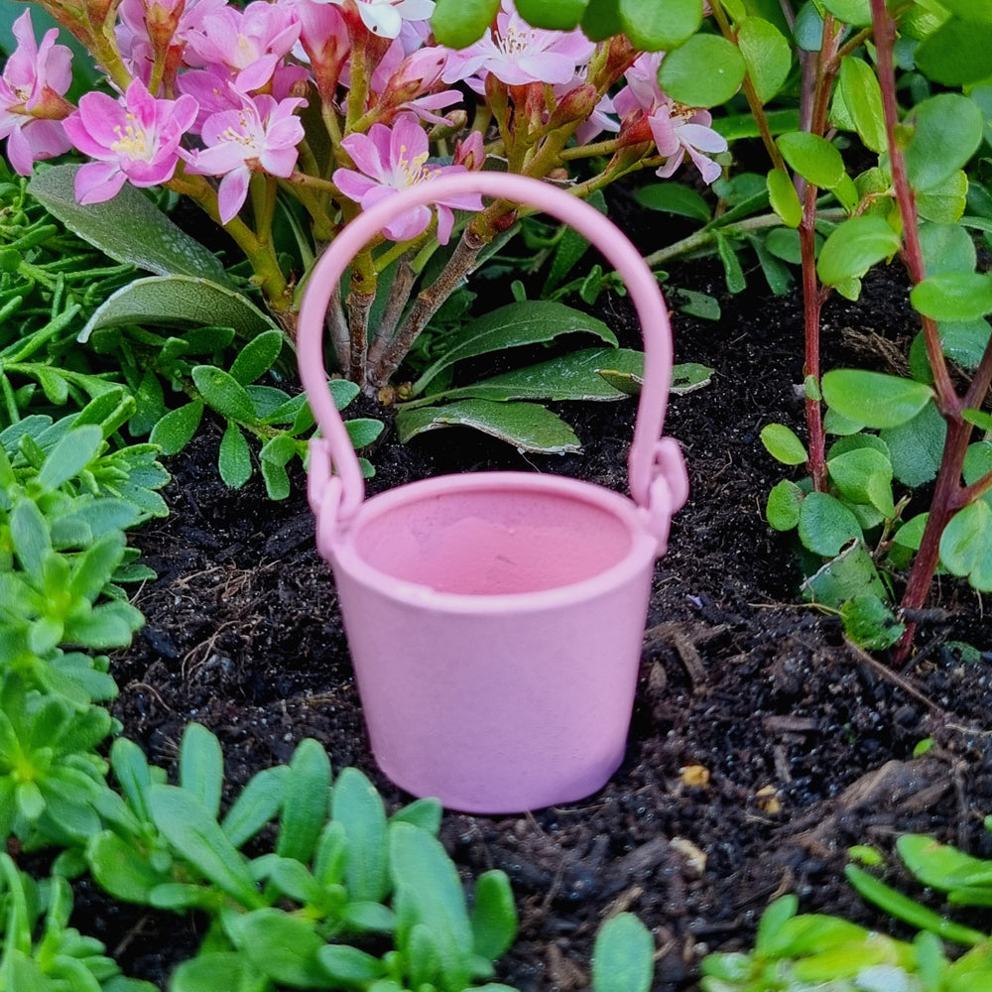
Work out which of the bucket handle and the glossy green leaf located at (126, 226) is closer to the camera.
A. the bucket handle
B. the glossy green leaf
A
need distance the bucket handle located at (585, 219) to the bucket rim located at (513, 599)
A. 106mm
B. 49mm
B
At what distance from the camera does the surface at (763, 670) appear?
A. 259mm
B. 76mm
C. 141mm
D. 476mm
A
What distance separates the bucket rim from the camera?
A. 219mm
B. 110mm
A
